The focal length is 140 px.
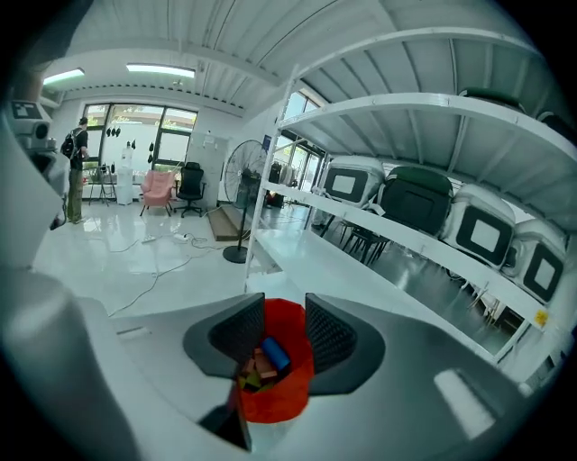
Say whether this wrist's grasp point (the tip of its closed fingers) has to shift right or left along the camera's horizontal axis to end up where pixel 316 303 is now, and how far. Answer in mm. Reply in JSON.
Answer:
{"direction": "right", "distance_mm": 29}

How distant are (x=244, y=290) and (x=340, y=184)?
120.5cm

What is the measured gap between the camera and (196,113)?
8.060 ft

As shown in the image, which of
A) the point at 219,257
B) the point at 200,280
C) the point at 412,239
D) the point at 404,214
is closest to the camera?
the point at 412,239

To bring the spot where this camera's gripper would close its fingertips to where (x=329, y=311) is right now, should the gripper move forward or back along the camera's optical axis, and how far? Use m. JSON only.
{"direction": "back", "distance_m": 0.032}

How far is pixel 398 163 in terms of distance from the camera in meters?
0.707

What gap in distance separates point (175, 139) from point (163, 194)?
5.418 ft

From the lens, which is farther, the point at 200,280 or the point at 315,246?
the point at 200,280

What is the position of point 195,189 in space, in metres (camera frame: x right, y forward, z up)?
(-2.021, 2.637, 0.839)

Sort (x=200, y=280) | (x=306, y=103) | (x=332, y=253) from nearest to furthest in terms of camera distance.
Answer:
(x=332, y=253), (x=200, y=280), (x=306, y=103)

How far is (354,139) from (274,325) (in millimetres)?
987

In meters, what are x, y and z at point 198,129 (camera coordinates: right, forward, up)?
(-2.155, 2.574, 2.424)

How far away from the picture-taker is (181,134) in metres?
2.504

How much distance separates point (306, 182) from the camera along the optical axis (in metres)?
5.344

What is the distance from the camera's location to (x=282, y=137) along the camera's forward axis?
13.827 ft

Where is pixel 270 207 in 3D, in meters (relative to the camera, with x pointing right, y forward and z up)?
(-0.488, 4.275, 0.629)

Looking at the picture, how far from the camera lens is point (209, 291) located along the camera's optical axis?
1110mm

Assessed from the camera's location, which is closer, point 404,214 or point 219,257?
point 404,214

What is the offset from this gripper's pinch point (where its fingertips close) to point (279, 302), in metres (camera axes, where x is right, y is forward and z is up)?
(-0.005, 0.104, -0.075)

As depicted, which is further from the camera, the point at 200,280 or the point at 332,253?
the point at 200,280

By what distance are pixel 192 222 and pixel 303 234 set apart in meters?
2.187

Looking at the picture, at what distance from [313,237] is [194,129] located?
3761 mm

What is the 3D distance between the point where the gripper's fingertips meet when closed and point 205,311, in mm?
59

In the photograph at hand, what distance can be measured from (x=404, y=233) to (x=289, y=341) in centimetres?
37.1

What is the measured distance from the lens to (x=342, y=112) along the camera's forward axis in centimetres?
44.2

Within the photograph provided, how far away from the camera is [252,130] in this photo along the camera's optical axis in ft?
11.225

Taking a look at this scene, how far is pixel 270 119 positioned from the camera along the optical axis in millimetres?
3560
